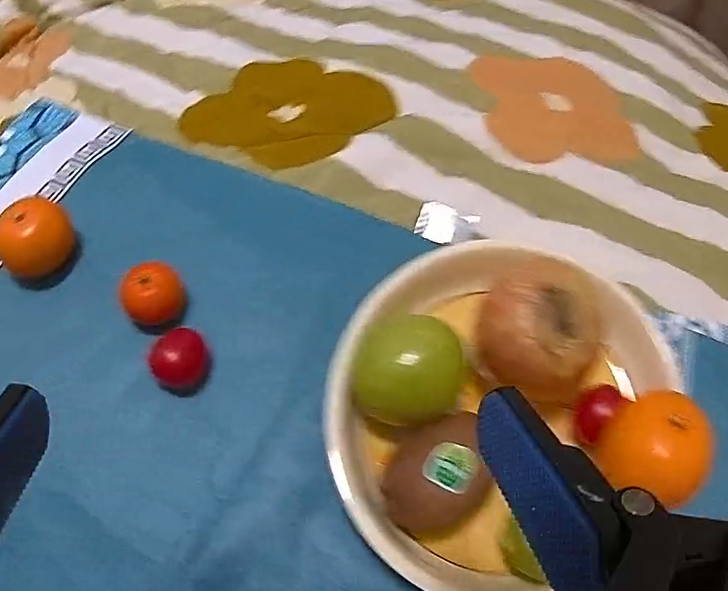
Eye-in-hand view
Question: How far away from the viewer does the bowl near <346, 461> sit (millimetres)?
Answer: approx. 222 mm

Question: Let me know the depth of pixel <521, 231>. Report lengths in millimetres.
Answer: approx. 591 mm

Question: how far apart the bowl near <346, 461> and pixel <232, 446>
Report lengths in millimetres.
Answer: approx. 68 mm

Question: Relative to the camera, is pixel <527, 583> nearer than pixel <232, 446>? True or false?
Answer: true

